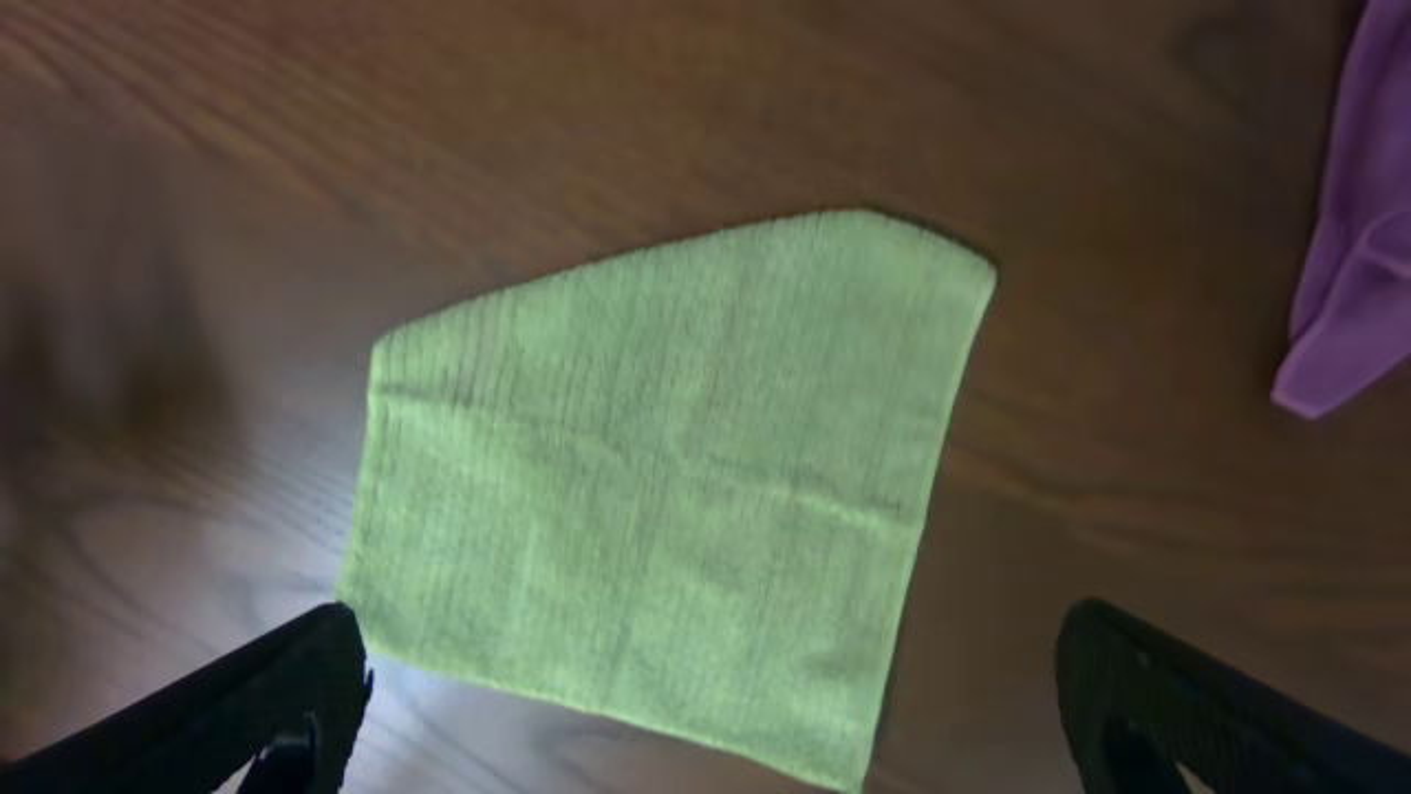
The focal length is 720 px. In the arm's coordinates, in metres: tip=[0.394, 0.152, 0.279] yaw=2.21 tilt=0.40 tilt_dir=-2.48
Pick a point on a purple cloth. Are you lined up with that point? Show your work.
Purple cloth: pixel (1350, 329)
Where the gripper would land: (706, 443)
Gap right in the image ≈ 0.330 m
Gap up in the image ≈ 0.062 m
Image right, in the arm's axes = (cos(yaw), sin(yaw)) = (cos(2.21), sin(2.21)) = (-0.597, 0.803)
Image up, in the arm's axes = (-sin(yaw), cos(yaw)) = (-0.803, -0.597)
Move = gap right × image right + gap up × image up = 0.330 × (-0.597, 0.803) + 0.062 × (-0.803, -0.597) = (-0.247, 0.228) m
Target = tip + move = (0.394, 0.152) + (-0.247, 0.228) = (0.147, 0.380) m
Length of the move = √((-0.247)² + 0.228²) = 0.336 m
Lined up (within 0.02 m)? 0.336 ≥ 0.02, so no
